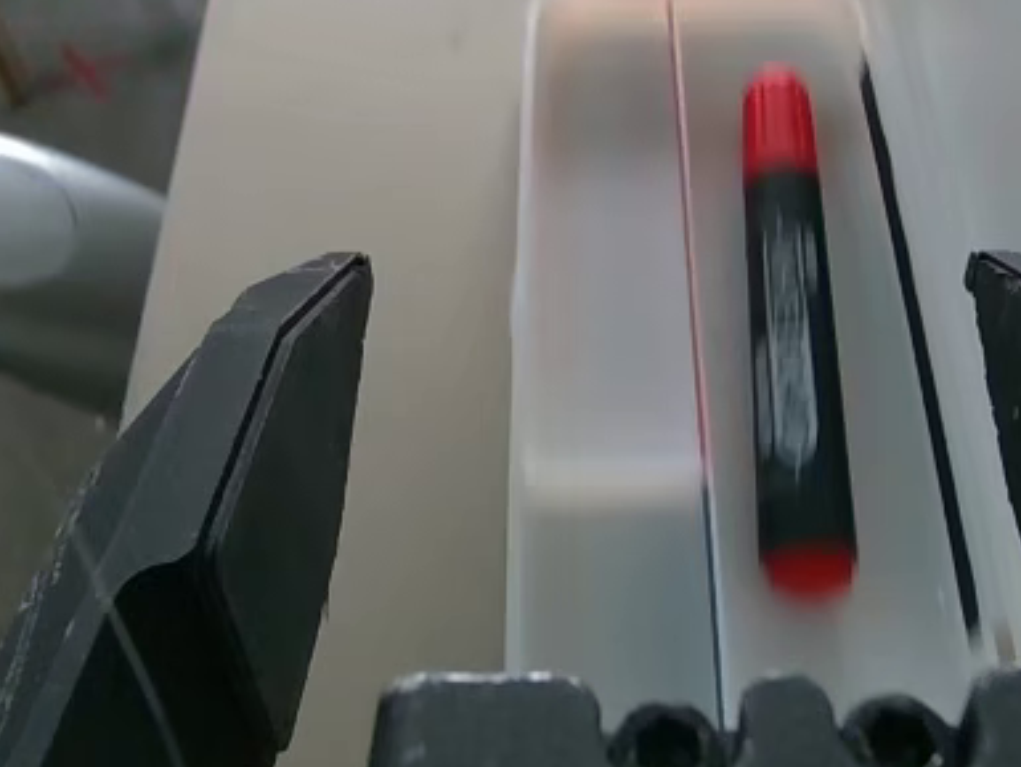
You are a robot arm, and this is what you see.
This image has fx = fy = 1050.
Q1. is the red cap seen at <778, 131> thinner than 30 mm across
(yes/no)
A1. Yes.

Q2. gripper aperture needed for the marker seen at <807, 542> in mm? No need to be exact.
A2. 17

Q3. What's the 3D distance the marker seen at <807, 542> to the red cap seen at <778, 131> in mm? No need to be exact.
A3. 97

